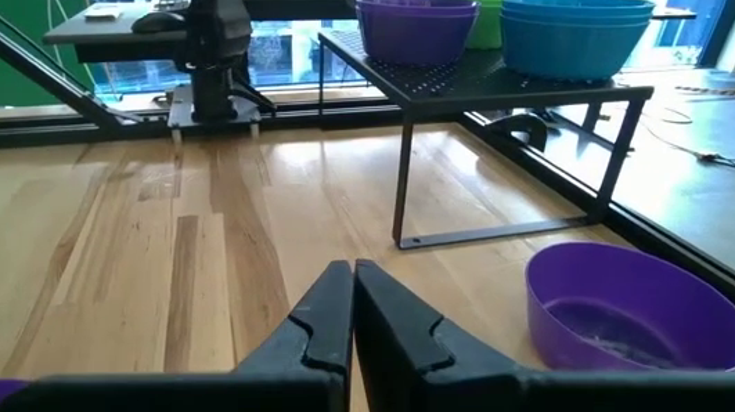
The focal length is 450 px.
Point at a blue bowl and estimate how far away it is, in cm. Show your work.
Position in the image: (570, 53)
Edges: (571, 80), (574, 26)
Apparent size = sqrt((574 - 571)^2 + (80 - 26)^2) = 54 px
Real size: about 4.4 cm
Depth = focal length * real size / apparent size = 450 * 4.4 / 54 = 36.7 cm
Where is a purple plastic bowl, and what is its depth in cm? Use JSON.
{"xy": [626, 315], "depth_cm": 32.0}
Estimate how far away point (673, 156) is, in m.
2.563
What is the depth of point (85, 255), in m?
0.389
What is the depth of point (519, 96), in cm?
34.6
